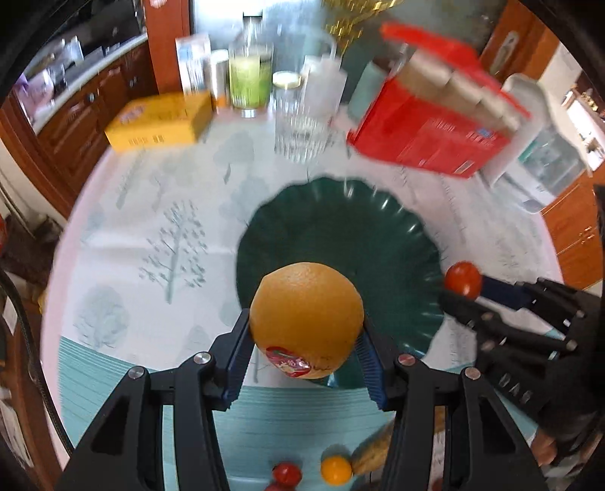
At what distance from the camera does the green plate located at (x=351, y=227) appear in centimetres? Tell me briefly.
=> Looks like 27.6 centimetres.
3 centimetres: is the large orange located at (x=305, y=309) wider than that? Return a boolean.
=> True
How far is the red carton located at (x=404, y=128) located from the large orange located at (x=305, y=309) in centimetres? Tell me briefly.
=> Approximately 30.1 centimetres.
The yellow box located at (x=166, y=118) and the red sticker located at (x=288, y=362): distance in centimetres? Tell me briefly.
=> Straight line: 37.5 centimetres.
